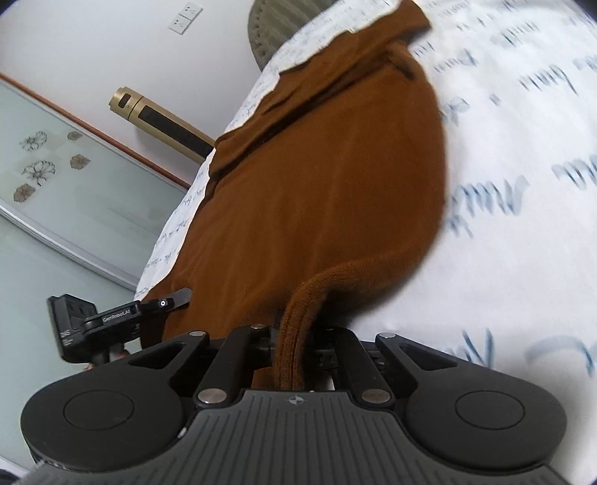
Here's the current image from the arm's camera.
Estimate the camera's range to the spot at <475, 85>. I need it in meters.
around 0.126 m
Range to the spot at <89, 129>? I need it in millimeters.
around 1077 mm
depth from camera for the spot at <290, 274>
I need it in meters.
around 0.184 m
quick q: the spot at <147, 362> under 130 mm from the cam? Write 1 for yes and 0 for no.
1
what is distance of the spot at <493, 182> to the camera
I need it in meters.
around 0.099 m
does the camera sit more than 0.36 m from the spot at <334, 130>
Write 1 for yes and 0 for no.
0
